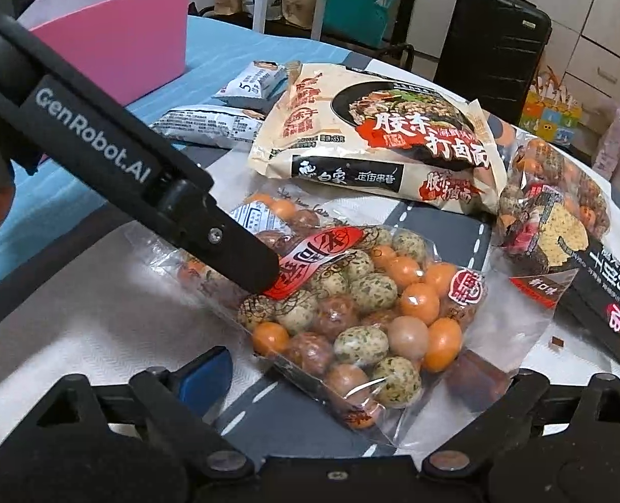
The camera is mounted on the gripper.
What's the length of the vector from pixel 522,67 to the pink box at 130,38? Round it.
135 centimetres
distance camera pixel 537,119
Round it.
128 centimetres
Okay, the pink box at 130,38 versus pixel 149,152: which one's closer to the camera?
pixel 149,152
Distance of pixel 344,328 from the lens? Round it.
13 centimetres
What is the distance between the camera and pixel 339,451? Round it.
11 centimetres
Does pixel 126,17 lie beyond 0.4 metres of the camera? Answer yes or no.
no
